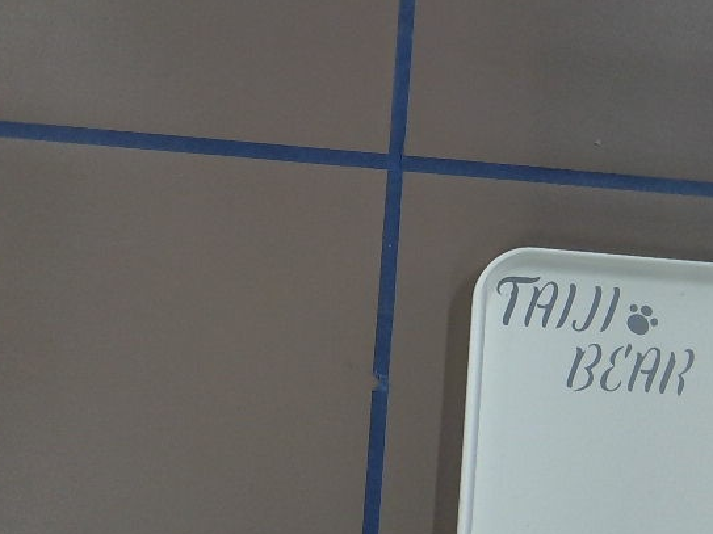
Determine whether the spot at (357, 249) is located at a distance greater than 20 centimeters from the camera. Yes
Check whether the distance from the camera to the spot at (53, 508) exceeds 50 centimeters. No
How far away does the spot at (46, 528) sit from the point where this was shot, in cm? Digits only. 35.1
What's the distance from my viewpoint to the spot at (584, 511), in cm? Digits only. 37.6
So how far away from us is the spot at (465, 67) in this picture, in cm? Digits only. 38.9
